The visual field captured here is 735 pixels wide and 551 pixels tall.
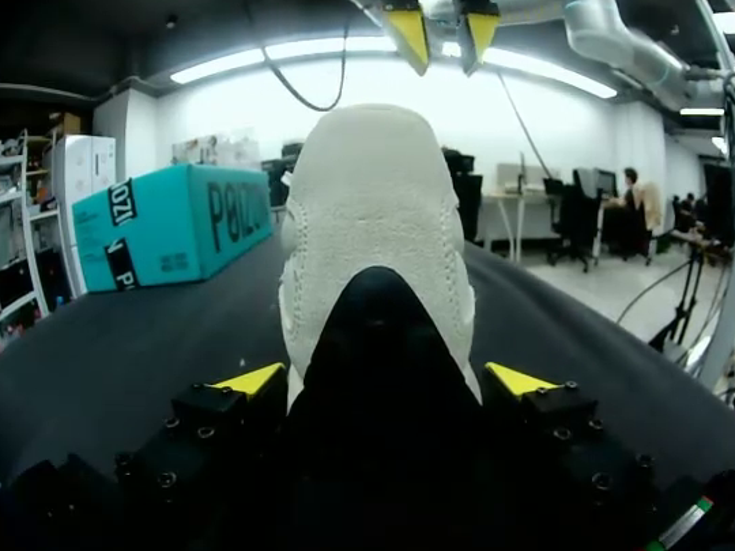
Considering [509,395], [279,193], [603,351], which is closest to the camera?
[509,395]

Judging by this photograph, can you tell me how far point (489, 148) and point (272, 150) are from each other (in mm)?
2563

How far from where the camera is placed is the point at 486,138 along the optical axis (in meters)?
2.995

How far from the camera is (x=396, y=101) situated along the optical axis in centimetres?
284.8

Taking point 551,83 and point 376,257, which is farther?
point 551,83

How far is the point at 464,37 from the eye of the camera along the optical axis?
0.391 feet

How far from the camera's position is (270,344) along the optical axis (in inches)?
7.30

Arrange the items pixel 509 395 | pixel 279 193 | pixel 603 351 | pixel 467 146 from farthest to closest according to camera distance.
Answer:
pixel 467 146 > pixel 279 193 > pixel 603 351 > pixel 509 395

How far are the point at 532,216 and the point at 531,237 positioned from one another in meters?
0.286

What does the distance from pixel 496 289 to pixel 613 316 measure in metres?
2.172

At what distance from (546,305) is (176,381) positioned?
0.917ft

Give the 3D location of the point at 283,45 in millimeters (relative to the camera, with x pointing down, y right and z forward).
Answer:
(-2331, -903, 2148)

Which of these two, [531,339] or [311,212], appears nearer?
[311,212]

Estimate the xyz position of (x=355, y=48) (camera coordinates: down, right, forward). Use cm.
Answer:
(-248.6, -17.3, 243.1)

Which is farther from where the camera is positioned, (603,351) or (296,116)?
(296,116)

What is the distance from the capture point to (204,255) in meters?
0.346

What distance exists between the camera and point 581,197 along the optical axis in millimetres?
2101

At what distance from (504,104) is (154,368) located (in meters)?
3.968

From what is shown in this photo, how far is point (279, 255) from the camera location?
458 mm

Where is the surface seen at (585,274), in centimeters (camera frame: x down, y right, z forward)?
(-0.6, 232.0, 242.4)

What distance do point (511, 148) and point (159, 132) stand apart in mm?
4606

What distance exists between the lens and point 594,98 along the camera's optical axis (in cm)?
274.6

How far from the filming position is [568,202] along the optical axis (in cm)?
229.3
